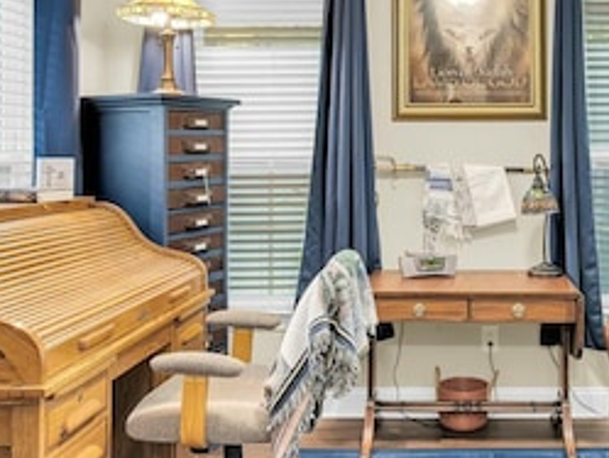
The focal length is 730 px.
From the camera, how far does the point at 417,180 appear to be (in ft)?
12.0

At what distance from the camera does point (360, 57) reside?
3495mm

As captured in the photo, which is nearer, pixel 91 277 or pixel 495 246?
pixel 91 277

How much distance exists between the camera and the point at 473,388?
3397 millimetres

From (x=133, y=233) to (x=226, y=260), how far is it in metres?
0.69

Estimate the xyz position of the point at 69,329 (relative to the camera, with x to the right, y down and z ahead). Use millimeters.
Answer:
(-554, 241, 1991)

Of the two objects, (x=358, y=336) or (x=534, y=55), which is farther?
(x=534, y=55)

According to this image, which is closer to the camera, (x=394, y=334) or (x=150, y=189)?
(x=150, y=189)

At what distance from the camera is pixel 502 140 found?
3529 millimetres

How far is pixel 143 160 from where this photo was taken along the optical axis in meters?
3.13

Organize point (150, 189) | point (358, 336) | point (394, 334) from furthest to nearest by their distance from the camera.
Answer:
point (394, 334) > point (150, 189) > point (358, 336)

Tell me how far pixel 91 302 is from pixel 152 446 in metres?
0.72

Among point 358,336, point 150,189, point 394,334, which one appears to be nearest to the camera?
point 358,336

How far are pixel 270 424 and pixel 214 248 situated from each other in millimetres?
1359

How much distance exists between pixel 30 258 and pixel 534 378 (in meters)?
2.39

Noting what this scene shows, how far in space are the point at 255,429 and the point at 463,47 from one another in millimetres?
2184

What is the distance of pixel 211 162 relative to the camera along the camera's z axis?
335cm

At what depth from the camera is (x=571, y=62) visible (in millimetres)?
3295

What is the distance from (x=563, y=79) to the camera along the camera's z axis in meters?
3.32

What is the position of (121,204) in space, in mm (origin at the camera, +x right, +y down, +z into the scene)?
(-708, -109, 3185)

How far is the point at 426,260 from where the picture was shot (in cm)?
337

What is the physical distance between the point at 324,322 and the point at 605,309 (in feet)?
6.51

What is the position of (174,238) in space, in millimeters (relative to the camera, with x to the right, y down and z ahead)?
(-490, 31, 3132)
